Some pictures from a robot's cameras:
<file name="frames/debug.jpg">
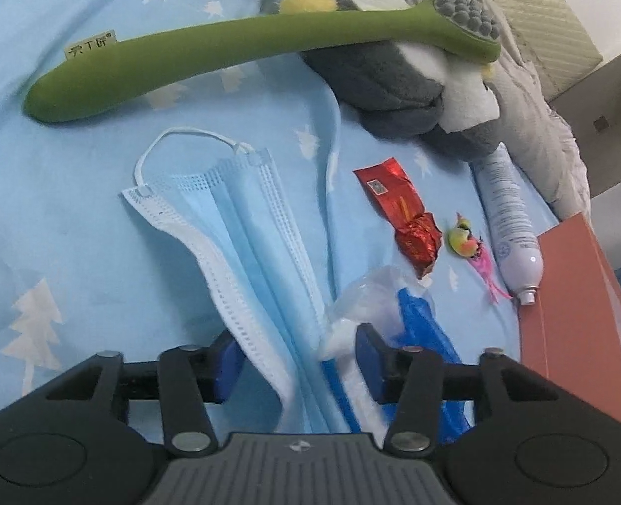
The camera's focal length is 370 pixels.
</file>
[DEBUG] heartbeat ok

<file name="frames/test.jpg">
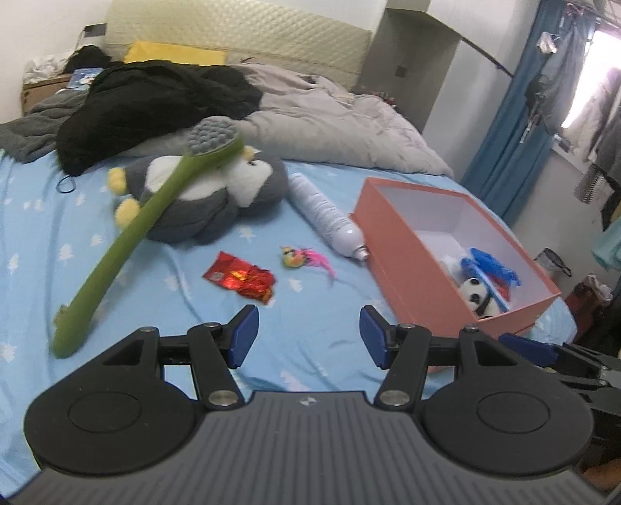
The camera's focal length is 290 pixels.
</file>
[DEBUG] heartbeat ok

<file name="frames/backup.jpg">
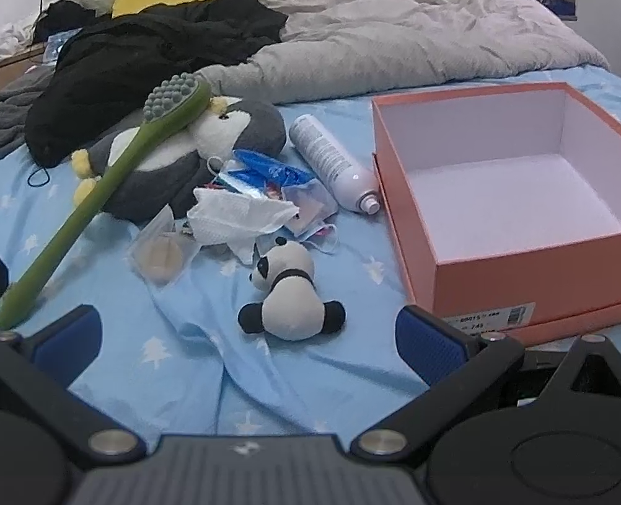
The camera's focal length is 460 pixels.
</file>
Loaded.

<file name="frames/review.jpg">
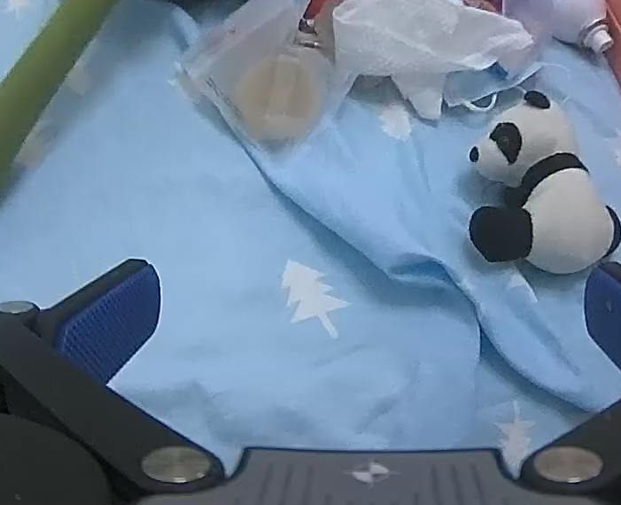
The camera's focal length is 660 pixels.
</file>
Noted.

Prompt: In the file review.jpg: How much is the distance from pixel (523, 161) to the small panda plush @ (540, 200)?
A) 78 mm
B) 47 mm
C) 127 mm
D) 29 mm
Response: D) 29 mm

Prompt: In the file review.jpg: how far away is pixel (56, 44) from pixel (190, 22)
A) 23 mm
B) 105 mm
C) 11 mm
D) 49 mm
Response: B) 105 mm

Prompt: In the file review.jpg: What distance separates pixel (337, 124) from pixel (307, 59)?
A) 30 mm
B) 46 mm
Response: B) 46 mm

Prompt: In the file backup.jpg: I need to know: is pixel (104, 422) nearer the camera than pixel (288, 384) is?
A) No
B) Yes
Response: B) Yes

